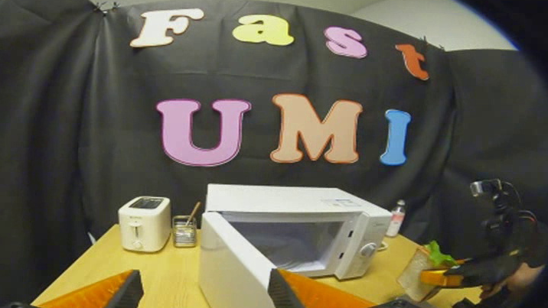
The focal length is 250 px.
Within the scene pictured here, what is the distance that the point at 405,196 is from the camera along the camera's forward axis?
99.0cm

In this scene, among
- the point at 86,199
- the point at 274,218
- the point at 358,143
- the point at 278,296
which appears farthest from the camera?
the point at 358,143

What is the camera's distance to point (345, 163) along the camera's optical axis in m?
0.92

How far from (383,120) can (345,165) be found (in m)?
0.28

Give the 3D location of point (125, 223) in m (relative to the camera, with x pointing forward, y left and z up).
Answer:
(0.542, 0.393, -0.210)

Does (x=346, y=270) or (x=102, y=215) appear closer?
(x=346, y=270)

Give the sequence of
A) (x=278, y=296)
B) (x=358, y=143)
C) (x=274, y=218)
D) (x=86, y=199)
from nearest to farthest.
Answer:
1. (x=278, y=296)
2. (x=274, y=218)
3. (x=86, y=199)
4. (x=358, y=143)

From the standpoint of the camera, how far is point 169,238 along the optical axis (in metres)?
0.70

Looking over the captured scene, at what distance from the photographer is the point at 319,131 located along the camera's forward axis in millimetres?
881

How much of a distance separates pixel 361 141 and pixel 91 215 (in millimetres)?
1100

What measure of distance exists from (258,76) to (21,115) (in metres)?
0.78

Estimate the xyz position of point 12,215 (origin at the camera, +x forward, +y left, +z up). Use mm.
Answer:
(365, 724, -173)

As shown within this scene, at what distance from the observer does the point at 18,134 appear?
0.40 meters

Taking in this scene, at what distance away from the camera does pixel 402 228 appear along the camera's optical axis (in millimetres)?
960

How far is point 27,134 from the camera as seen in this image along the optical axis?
0.44 metres

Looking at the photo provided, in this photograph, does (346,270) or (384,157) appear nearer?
(346,270)

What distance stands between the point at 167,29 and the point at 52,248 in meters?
0.98

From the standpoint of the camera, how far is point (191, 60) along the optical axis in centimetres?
74.5

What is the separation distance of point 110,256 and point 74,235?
297 millimetres

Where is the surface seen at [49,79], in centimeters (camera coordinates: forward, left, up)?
(49.5, 67.1, 31.2)

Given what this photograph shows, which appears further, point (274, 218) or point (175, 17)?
point (175, 17)

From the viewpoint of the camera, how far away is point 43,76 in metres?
0.47

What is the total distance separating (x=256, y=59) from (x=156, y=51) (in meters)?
0.35
